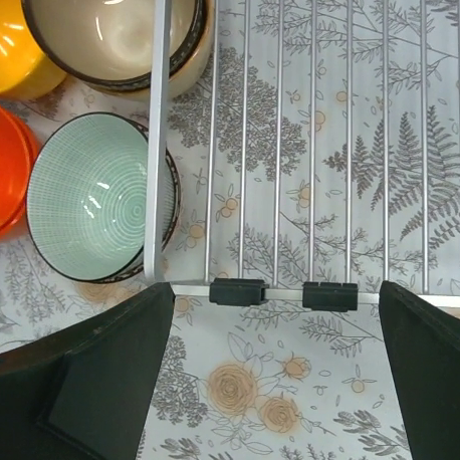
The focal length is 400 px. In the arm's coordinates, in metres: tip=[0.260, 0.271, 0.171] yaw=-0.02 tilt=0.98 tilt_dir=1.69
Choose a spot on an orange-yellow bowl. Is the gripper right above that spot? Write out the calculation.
Orange-yellow bowl: at (2, 63)
Where the gripper would land: (301, 288)
Gap right in the image ~ -0.262 m
Gap up in the image ~ 0.185 m
Image right, in the arm's axes = (cos(yaw), sin(yaw)) = (cos(-0.02), sin(-0.02)) = (1.000, -0.020)
Image up, in the arm's axes = (-sin(yaw), cos(yaw)) = (0.020, 1.000)
Move = gap right * image right + gap up * image up = -0.262 * (1.000, -0.020) + 0.185 * (0.020, 1.000) = (-0.258, 0.190) m
Target = tip + move = (0.260, 0.271) + (-0.258, 0.190) = (0.002, 0.461) m
Length of the move = sqrt((-0.258)**2 + 0.190**2) = 0.320 m
Lined up (within 0.02 m)? 0.320 >= 0.02, so no
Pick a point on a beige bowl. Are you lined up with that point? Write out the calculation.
Beige bowl: at (192, 70)
Where the gripper would land: (301, 288)
Gap right in the image ~ -0.081 m
Gap up in the image ~ 0.148 m
Image right, in the arm's axes = (cos(yaw), sin(yaw)) = (cos(-0.02), sin(-0.02)) = (1.000, -0.020)
Image up, in the arm's axes = (-sin(yaw), cos(yaw)) = (0.020, 1.000)
Move = gap right * image right + gap up * image up = -0.081 * (1.000, -0.020) + 0.148 * (0.020, 1.000) = (-0.078, 0.150) m
Target = tip + move = (0.260, 0.271) + (-0.078, 0.150) = (0.182, 0.421) m
Length of the move = sqrt((-0.078)**2 + 0.150**2) = 0.169 m
Lined up (within 0.02 m)? 0.169 >= 0.02, so no
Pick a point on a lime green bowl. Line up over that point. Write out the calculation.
Lime green bowl: at (87, 186)
Where the gripper would land: (301, 288)
Gap right in the image ~ -0.168 m
Gap up in the image ~ 0.074 m
Image right, in the arm's axes = (cos(yaw), sin(yaw)) = (cos(-0.02), sin(-0.02)) = (1.000, -0.020)
Image up, in the arm's axes = (-sin(yaw), cos(yaw)) = (0.020, 1.000)
Move = gap right * image right + gap up * image up = -0.168 * (1.000, -0.020) + 0.074 * (0.020, 1.000) = (-0.167, 0.077) m
Target = tip + move = (0.260, 0.271) + (-0.167, 0.077) = (0.093, 0.348) m
Length of the move = sqrt((-0.167)**2 + 0.077**2) = 0.184 m
Lined up before the move (within 0.02 m)? 0.184 >= 0.02, so no
